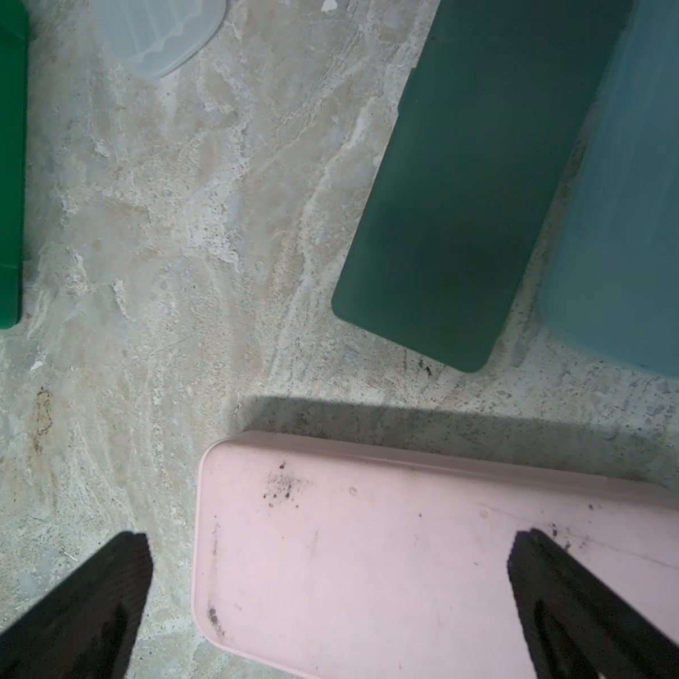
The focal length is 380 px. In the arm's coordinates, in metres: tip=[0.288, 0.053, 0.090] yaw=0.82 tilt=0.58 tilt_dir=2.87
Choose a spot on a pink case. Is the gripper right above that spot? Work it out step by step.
Pink case: at (353, 543)
Where the gripper would land: (362, 480)
Error right in the image ≈ -0.004 m
Error up in the image ≈ -0.024 m
Image right, in the arm's axes = (cos(yaw), sin(yaw)) = (cos(0.82), sin(0.82)) = (0.682, 0.731)
Image up, in the arm's axes = (-sin(yaw), cos(yaw)) = (-0.731, 0.682)
Move = error right * image right + error up * image up = -0.004 * (0.682, 0.731) + (-0.024) * (-0.731, 0.682) = (0.015, -0.019) m
New position = tip + move = (0.288, 0.053) + (0.015, -0.019) = (0.303, 0.034) m
Distance to move = sqrt(0.015^2 + (-0.019)^2) = 0.024 m
Lined up (within 0.02 m)? 0.024 >= 0.02, so no
